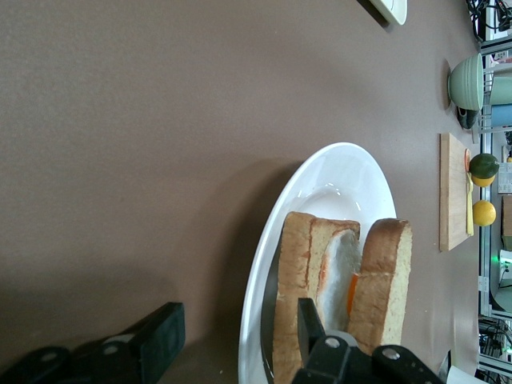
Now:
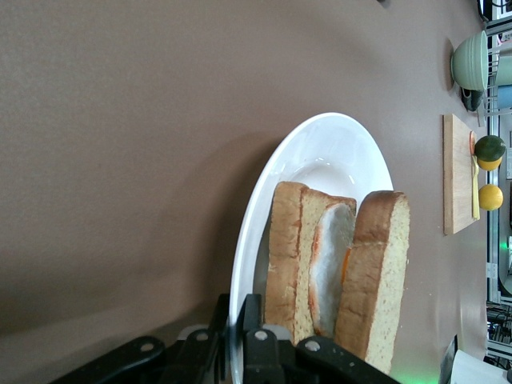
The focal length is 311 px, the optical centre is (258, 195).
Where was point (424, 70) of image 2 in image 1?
[423, 91]
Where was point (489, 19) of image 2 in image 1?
[483, 39]
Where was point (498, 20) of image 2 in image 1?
[492, 41]
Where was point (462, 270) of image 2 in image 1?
[455, 285]
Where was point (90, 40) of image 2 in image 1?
[116, 77]
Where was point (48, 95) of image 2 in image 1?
[76, 133]
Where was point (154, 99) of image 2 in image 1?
[174, 132]
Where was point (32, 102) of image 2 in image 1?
[62, 141]
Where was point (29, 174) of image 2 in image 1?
[56, 211]
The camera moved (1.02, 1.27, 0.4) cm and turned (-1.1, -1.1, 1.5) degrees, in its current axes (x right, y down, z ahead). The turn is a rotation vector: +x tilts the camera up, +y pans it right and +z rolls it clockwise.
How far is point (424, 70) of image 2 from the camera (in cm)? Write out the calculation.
Same point in image 1: (423, 91)
Lens distortion: small
With the camera's turn undone = (423, 91) rotated by (1.1, 1.1, -1.5) degrees = (429, 79)
Shift in y = 79 - 70 = 9 px, too small to triangulate
Depth by eye: about 49.8 cm
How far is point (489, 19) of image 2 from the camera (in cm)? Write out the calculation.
Same point in image 1: (483, 39)
Lens distortion: small
With the camera's turn undone = (483, 39) rotated by (1.1, 1.1, -1.5) degrees = (490, 23)
Shift in y = 23 - 19 = 4 px, too small to triangulate
Depth by eye: about 111.1 cm
